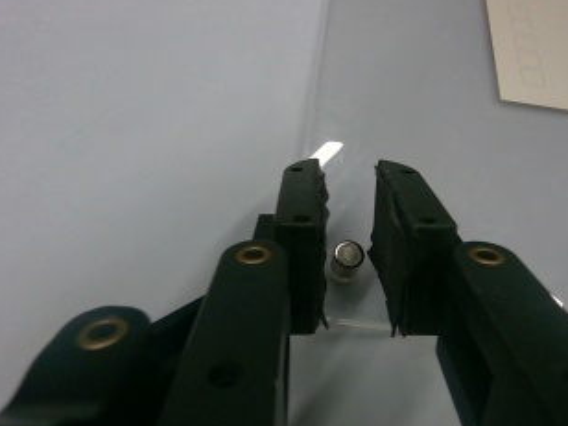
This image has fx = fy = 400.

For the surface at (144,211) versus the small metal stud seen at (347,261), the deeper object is the surface at (144,211).
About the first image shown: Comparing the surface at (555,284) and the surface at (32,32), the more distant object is the surface at (32,32).
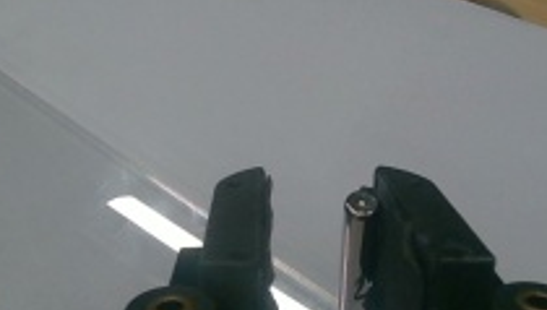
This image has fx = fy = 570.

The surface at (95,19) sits 10.3 in from the camera.
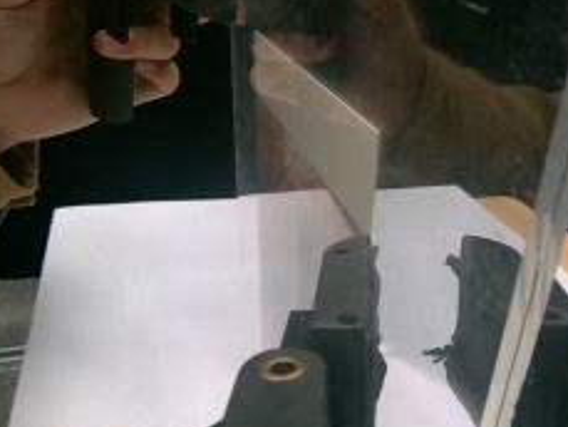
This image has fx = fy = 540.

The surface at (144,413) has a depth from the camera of 14.1 in.
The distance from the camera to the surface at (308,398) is 2.5 in.
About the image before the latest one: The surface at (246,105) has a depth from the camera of 8.6 in.
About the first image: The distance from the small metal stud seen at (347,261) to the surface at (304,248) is 1.1 in.
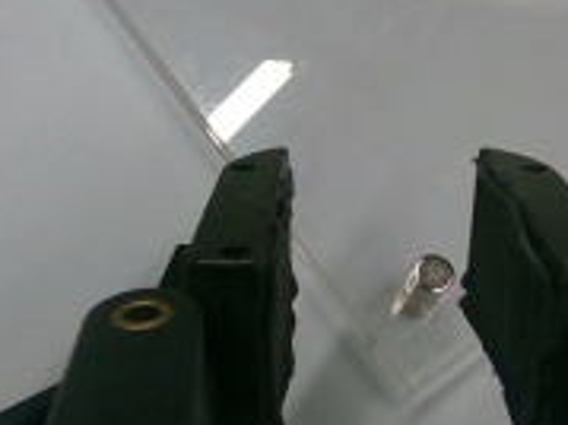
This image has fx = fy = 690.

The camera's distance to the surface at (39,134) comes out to 5.9 in.
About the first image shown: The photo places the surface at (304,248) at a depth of 2.9 in.
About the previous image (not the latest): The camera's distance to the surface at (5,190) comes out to 14.6 in.
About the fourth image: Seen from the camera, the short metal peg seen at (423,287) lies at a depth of 5.1 in.
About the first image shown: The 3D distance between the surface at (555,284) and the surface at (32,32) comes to 8.1 in.
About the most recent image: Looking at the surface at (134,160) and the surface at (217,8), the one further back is the surface at (217,8).
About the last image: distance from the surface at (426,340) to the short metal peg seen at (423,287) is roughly 0.5 in
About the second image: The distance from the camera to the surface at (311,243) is 6.8 in.
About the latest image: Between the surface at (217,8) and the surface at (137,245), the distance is 2.7 in.
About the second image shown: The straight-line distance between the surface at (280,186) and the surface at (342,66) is 2.7 in.
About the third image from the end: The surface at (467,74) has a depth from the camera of 8.9 in.
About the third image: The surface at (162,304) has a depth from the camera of 18.3 in.
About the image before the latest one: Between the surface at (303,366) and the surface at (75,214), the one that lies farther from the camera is the surface at (75,214).
